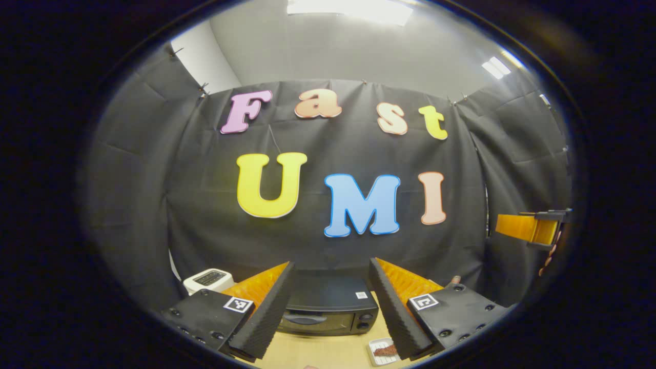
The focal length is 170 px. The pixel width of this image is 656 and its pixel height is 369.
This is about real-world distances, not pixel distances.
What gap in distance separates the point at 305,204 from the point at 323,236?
0.178 metres

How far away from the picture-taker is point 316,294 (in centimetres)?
41.2

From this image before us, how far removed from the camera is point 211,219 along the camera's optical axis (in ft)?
2.161

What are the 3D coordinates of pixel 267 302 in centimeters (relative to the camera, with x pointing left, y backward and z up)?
(3.8, -7.2, -8.0)

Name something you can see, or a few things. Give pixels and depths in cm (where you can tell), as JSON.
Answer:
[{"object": "wooden table", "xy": [318, 352]}, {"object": "black electric oven", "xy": [328, 306], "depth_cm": 34.3}, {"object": "white toaster", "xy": [207, 279], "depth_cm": 40.8}]

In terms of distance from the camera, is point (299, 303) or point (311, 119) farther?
point (311, 119)

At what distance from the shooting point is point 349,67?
1702 millimetres

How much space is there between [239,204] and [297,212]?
281mm

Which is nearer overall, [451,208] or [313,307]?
[313,307]

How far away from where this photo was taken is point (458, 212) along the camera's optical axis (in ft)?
2.333

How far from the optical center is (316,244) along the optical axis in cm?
68.1

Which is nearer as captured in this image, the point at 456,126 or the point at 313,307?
the point at 313,307

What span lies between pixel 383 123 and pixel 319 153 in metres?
0.395

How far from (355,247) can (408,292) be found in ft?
2.143

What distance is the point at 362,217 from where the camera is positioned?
27.60 inches

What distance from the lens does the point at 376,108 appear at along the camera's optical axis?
0.787 m

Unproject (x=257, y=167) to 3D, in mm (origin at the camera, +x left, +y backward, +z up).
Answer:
(331, -706, 108)

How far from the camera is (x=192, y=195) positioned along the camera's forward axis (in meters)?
0.662
